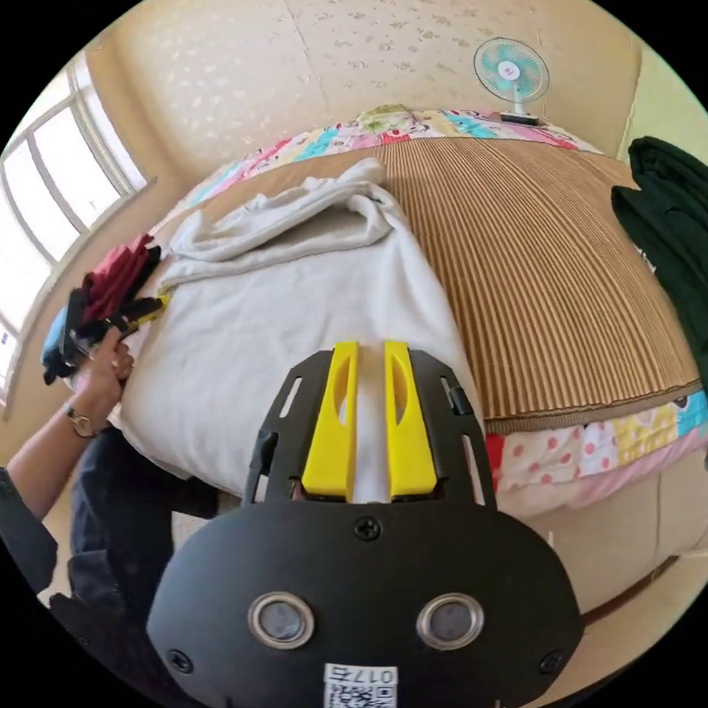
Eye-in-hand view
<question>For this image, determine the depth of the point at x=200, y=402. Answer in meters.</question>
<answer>0.229 meters</answer>
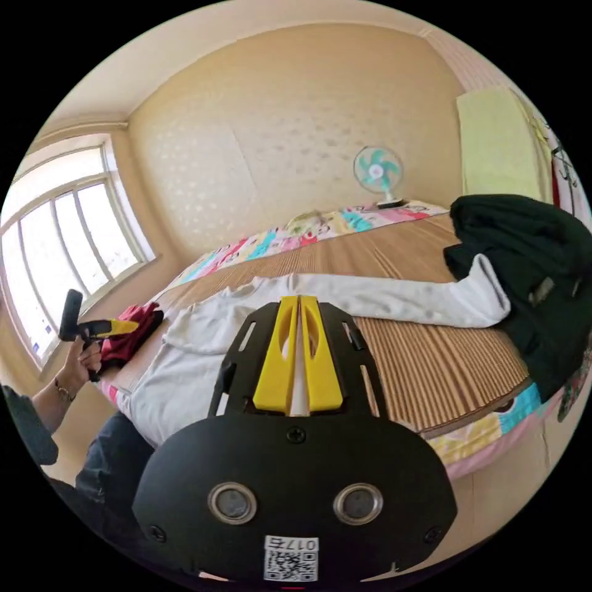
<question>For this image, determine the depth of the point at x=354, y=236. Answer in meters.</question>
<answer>0.809 meters</answer>
